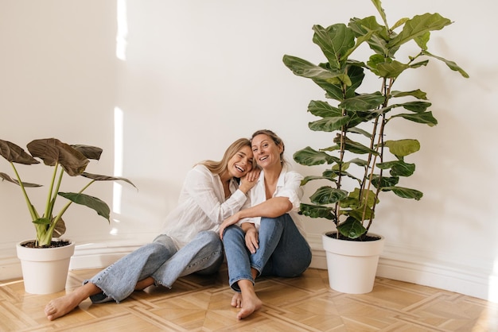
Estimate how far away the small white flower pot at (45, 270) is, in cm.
225.2
